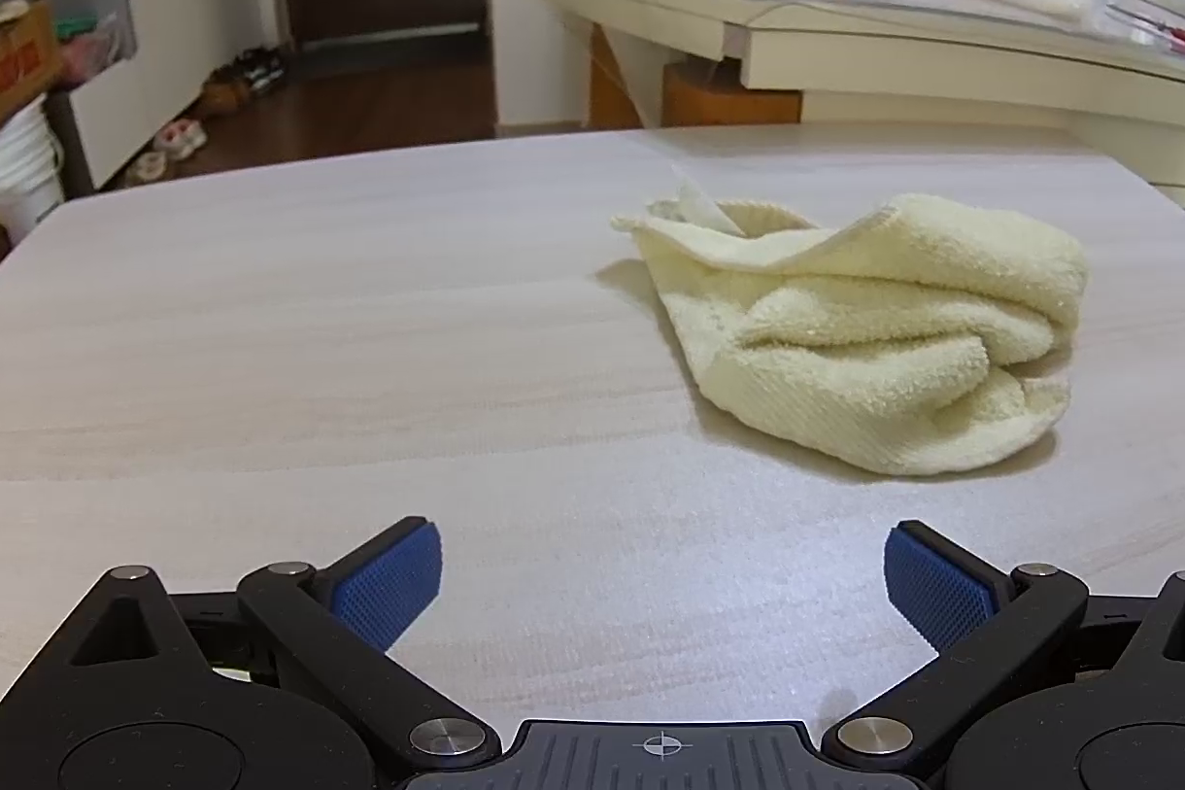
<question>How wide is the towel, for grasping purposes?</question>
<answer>76 mm</answer>
